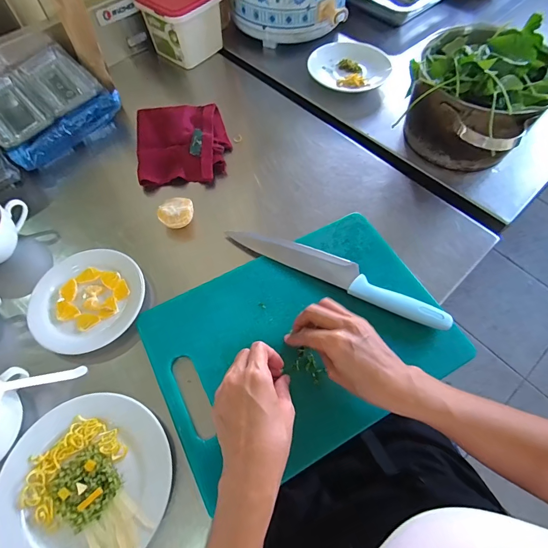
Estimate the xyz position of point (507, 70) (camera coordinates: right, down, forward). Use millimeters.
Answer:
(311, -272, 459)

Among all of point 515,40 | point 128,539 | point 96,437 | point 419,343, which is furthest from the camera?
point 515,40

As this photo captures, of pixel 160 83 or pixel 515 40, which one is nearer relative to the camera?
pixel 515 40

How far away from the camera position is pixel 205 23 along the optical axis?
0.65m

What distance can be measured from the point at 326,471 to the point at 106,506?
0.32m

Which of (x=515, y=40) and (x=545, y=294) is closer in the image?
(x=515, y=40)

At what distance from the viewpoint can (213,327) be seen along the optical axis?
0.43 m

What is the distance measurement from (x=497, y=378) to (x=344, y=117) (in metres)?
1.20

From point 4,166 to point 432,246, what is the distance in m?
0.66

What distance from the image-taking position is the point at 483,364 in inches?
52.15

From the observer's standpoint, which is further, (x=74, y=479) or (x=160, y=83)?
(x=160, y=83)

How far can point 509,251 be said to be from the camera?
1.51 meters

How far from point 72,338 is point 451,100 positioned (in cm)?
58.1

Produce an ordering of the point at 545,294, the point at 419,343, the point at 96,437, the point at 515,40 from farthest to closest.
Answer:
the point at 545,294
the point at 515,40
the point at 419,343
the point at 96,437

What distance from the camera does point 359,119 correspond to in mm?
624

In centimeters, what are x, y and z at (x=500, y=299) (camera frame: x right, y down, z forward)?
(92.6, 10.2, 140.4)

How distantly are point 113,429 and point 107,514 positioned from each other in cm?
7.8

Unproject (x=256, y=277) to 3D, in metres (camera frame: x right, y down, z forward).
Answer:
(-0.023, 0.005, 0.462)

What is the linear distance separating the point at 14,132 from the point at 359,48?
63.2 centimetres

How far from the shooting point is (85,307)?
17.50 inches

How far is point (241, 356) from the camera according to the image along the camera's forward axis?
1.159 ft

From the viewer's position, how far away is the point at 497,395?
4.254 ft

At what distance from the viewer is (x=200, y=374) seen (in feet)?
1.33
